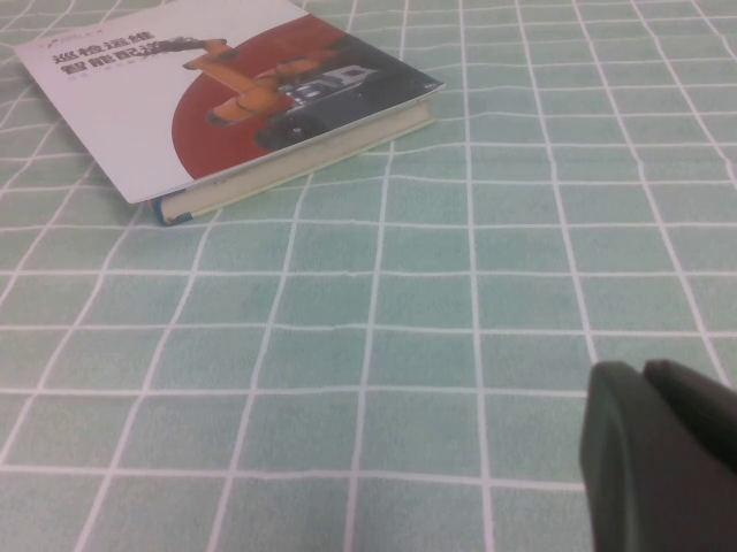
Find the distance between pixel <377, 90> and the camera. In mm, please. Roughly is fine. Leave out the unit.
436
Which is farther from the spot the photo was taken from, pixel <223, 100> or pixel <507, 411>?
pixel <223, 100>
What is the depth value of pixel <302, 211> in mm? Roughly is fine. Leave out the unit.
383
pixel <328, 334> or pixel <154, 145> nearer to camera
pixel <328, 334>
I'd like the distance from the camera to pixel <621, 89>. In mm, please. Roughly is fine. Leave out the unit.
465
